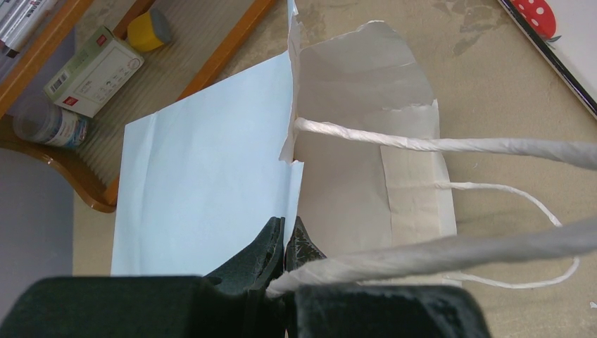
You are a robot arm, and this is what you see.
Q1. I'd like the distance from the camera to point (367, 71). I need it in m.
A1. 0.210 m from the camera.

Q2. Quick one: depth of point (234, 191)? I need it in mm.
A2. 201 mm or so.

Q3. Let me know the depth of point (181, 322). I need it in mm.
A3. I'd estimate 30 mm.

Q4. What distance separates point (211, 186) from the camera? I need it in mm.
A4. I'd say 216 mm.

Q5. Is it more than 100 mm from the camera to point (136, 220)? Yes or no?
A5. Yes

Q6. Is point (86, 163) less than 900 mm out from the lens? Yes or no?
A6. Yes

